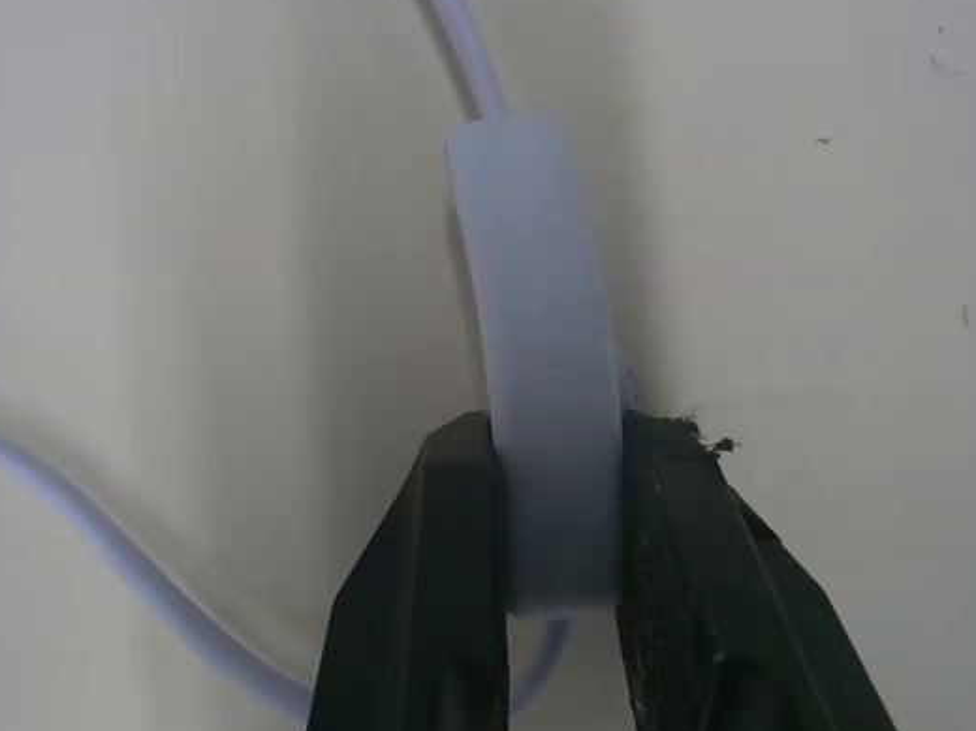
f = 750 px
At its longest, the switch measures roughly 5.6 cm.
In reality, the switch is 1.5 cm wide.
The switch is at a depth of 8.0 cm.
